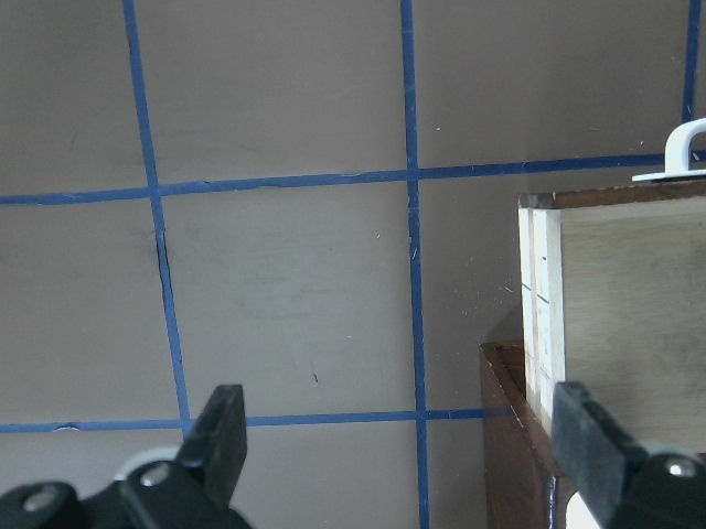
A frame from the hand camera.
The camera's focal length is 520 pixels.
What's farther from the viewpoint: the spot at (147, 212) or the spot at (674, 393)?
Options: the spot at (674, 393) | the spot at (147, 212)
Answer: the spot at (147, 212)
What's the camera's distance to the spot at (493, 290)?
Options: 158 mm | 486 mm | 277 mm | 90 mm
Answer: 486 mm
distance from camera to the spot at (384, 490)?
Options: 827 mm | 532 mm
Answer: 532 mm
What's the range from the camera to the spot at (84, 300)?
Options: 286 mm | 505 mm
Answer: 505 mm
The spot at (189, 454) or the spot at (514, 108): which one is nearer the camera?
Options: the spot at (514, 108) | the spot at (189, 454)
Answer: the spot at (189, 454)
Distance from the spot at (84, 300) to the spot at (493, 290)?
Options: 256 mm | 396 mm
Answer: 396 mm
Distance between the spot at (147, 212) and the spot at (674, 393) please
Options: 462 mm | 234 mm
Answer: 462 mm
